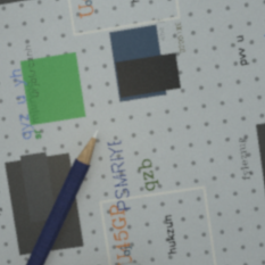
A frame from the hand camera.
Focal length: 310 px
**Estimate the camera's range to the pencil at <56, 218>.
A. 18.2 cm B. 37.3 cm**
A

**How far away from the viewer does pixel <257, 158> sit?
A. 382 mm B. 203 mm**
B

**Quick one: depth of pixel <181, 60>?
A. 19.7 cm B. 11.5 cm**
A

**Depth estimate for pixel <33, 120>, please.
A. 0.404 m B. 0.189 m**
B

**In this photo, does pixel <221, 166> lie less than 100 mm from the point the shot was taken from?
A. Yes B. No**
B

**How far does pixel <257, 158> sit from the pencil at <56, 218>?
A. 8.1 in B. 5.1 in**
B

